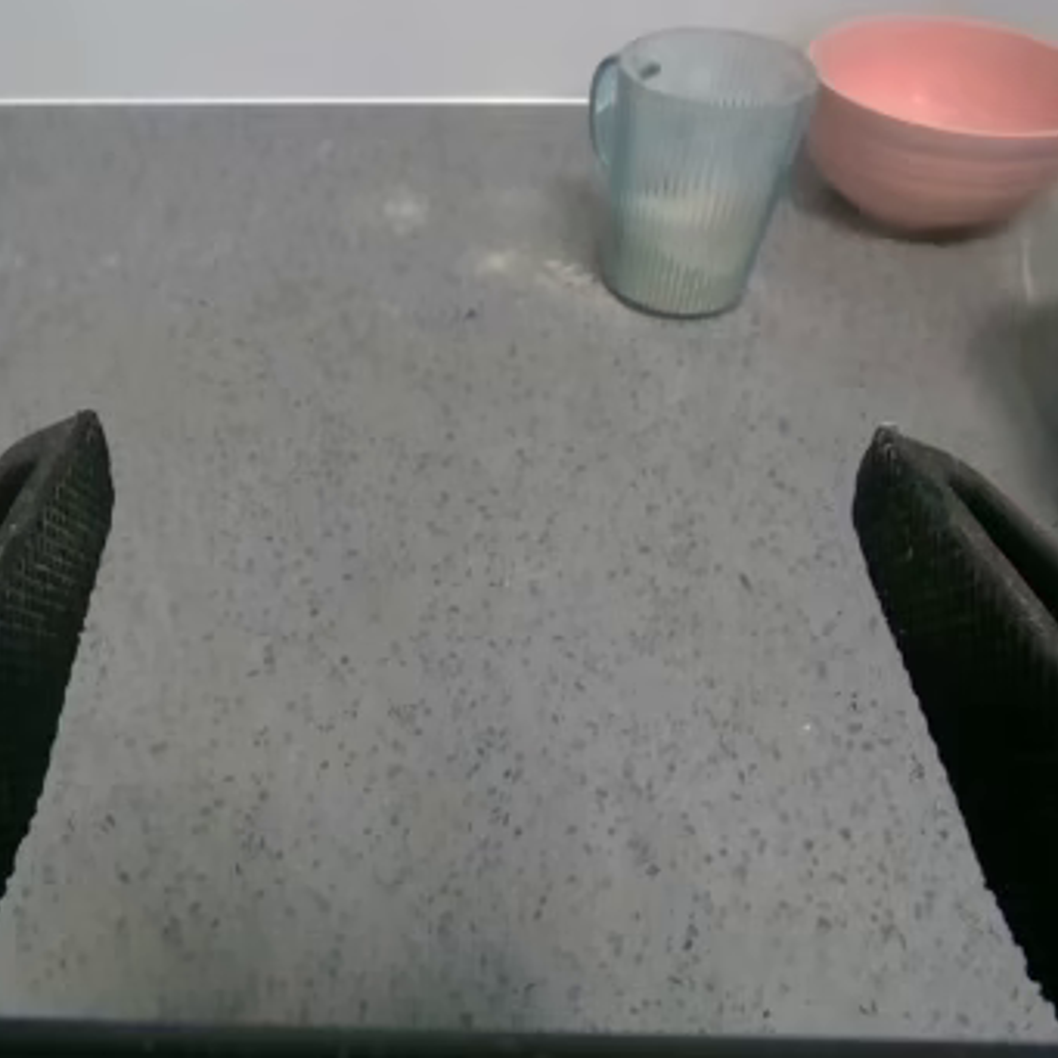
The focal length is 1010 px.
### Length of the cup (longest side)?
[A] 0.06 m
[B] 0.28 m
[C] 0.13 m
[D] 0.58 m
[C] 0.13 m

